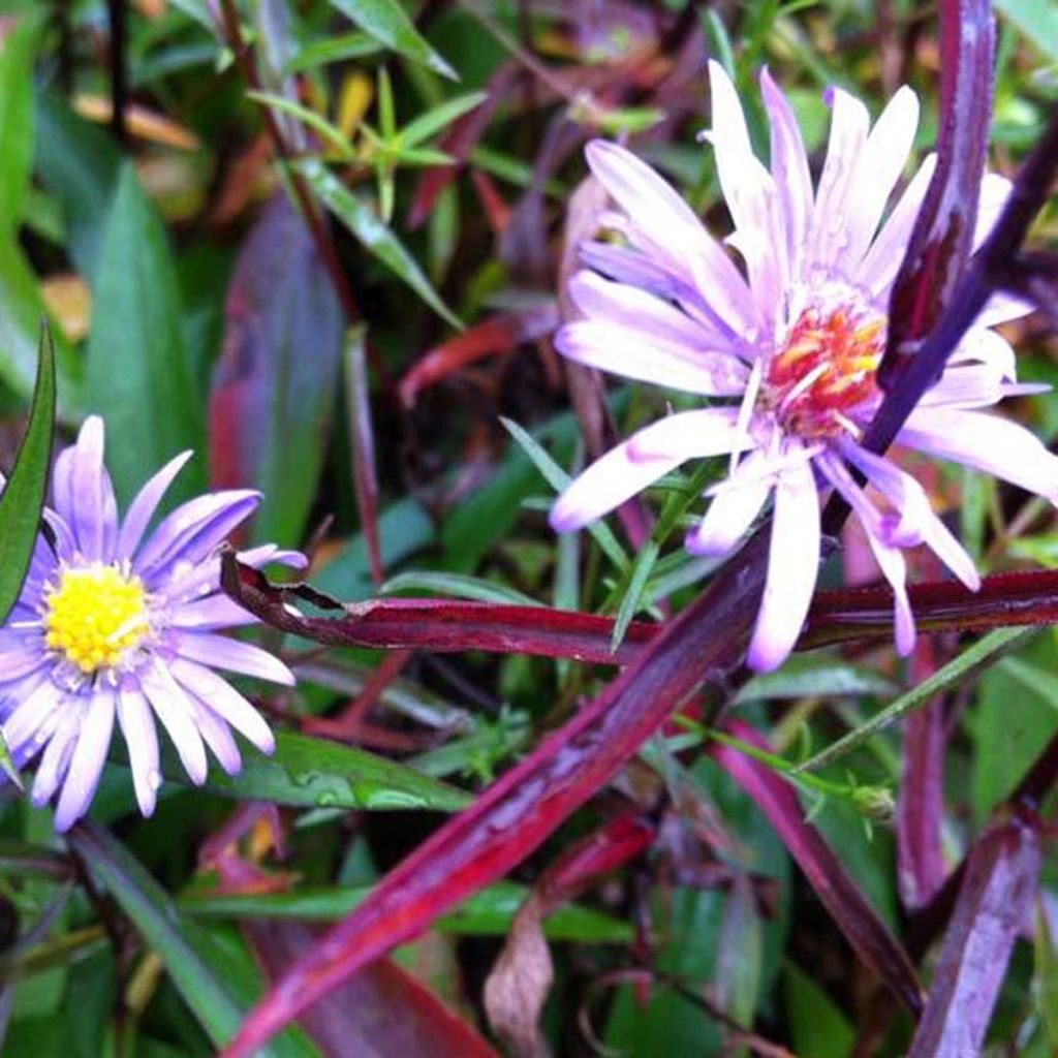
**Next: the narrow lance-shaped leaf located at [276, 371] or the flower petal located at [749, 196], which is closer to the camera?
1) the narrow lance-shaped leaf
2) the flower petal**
2

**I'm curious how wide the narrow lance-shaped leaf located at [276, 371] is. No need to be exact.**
1 cm

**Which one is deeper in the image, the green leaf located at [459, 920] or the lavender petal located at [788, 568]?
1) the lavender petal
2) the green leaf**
2

